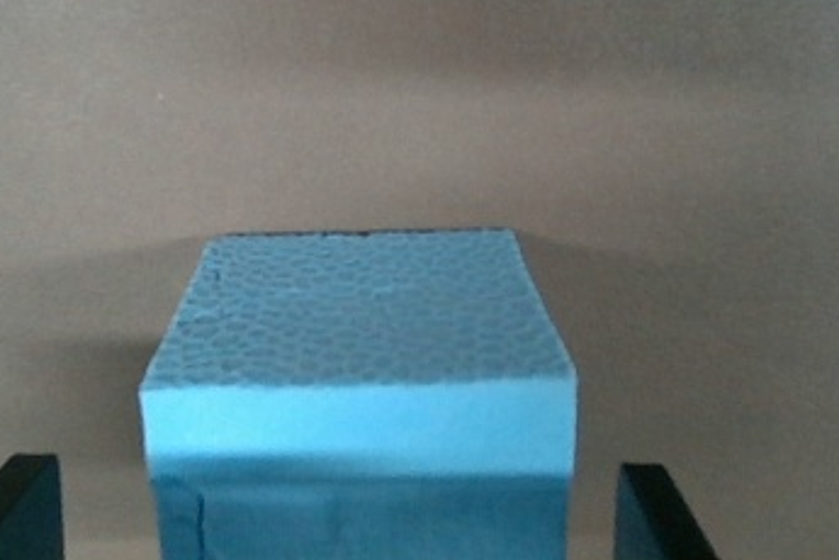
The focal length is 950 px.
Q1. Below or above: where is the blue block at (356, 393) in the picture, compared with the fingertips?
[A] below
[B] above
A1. B

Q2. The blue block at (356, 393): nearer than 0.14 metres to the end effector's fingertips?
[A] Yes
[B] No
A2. A

